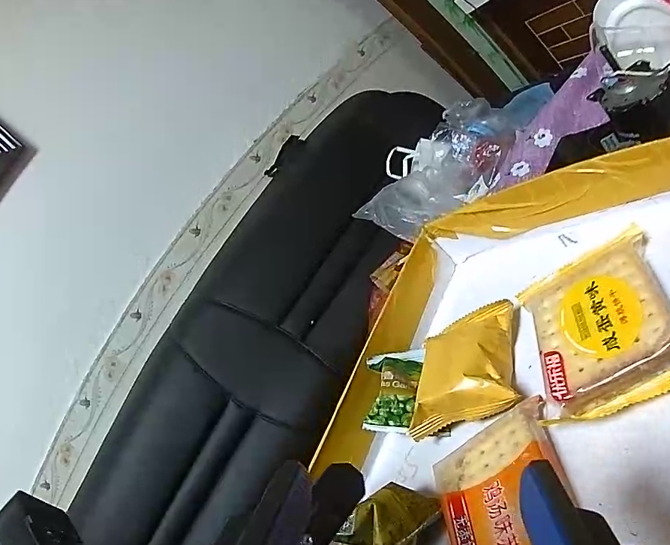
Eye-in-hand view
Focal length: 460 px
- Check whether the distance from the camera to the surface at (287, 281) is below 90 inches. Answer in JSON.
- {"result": true}
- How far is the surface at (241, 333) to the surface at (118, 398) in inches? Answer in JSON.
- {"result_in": 18.5}
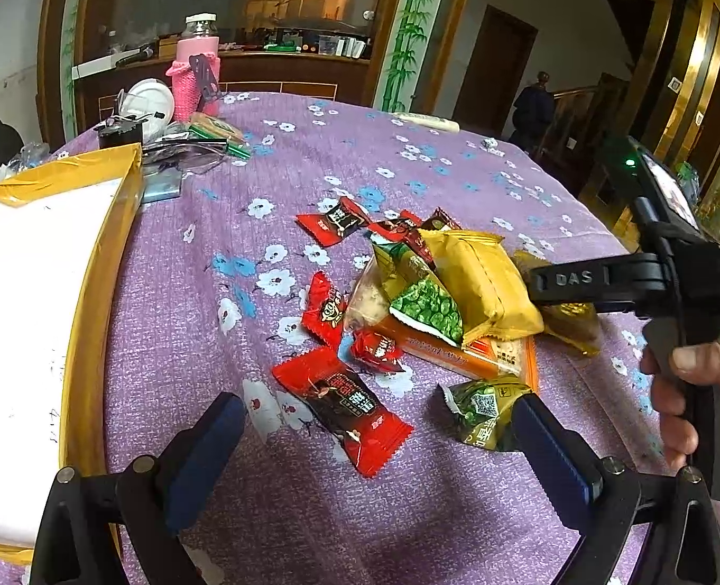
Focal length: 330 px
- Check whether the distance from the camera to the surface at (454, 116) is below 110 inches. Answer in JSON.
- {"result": false}
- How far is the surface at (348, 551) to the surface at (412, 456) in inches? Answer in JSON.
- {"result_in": 2.4}
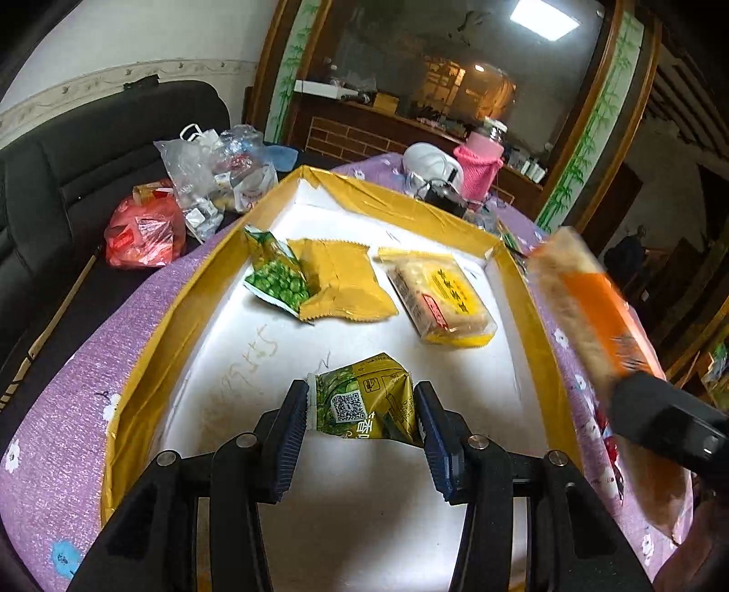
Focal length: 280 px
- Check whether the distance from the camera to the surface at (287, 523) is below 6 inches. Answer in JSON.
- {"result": true}
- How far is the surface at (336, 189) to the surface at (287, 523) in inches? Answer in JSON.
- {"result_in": 10.6}
